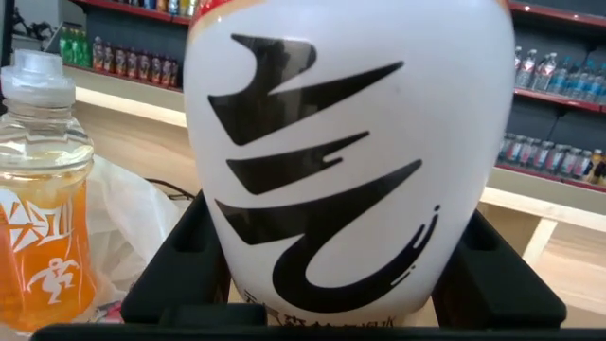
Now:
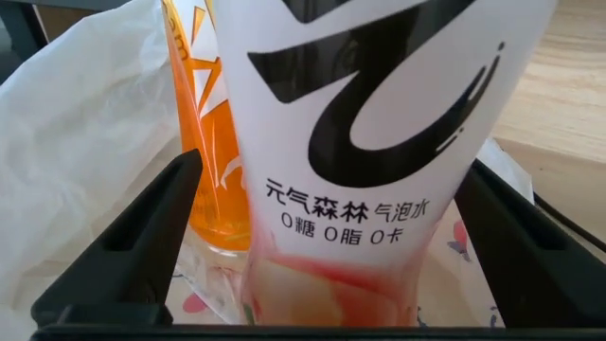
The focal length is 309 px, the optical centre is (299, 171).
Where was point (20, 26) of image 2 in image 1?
out of view
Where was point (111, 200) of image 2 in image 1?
out of view
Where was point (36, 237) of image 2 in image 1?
out of view
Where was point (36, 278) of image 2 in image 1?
out of view
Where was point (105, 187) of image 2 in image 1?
out of view
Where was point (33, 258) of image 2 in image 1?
out of view
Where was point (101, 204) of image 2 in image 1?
out of view
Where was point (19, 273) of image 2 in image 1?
out of view
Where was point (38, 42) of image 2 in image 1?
out of view
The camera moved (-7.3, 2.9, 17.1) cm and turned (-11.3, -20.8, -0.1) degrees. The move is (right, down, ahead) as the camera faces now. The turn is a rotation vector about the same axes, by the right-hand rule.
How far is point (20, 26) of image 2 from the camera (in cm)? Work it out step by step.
Same point in image 1: out of view, so can't triangulate
Depth ≈ 40.3 cm
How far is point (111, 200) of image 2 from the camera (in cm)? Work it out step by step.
Same point in image 1: out of view, so can't triangulate
Depth ≈ 16.5 cm
